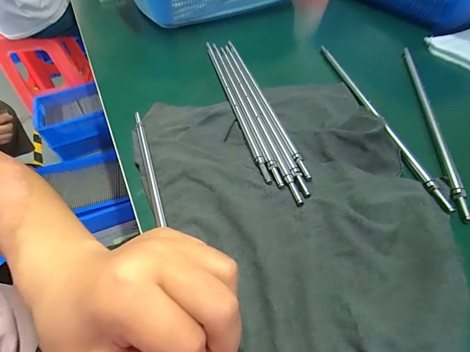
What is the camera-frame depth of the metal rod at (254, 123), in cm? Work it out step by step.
Opposite edges: (221, 47), (301, 205)
True size across the view ~ 18.9 cm
Size in pixels = sqrt((301 - 221)**2 + (205 - 47)**2) = 177 px
Focal length ~ 260 px
Depth = focal length * true size / size in pixels = 260 * 18.9 / 177 = 27.8 cm
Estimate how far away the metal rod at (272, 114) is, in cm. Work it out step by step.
Opposite edges: (226, 45), (309, 180)
True size across the view ~ 17.6 cm
Size in pixels = sqrt((309 - 226)**2 + (180 - 45)**2) = 158 px
Depth = focal length * true size / size in pixels = 260 * 17.6 / 158 = 29.0 cm
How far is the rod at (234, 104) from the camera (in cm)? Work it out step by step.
Opposite edges: (207, 43), (270, 184)
True size across the view ~ 17.4 cm
Size in pixels = sqrt((270 - 207)**2 + (184 - 43)**2) = 154 px
Depth = focal length * true size / size in pixels = 260 * 17.4 / 154 = 29.4 cm
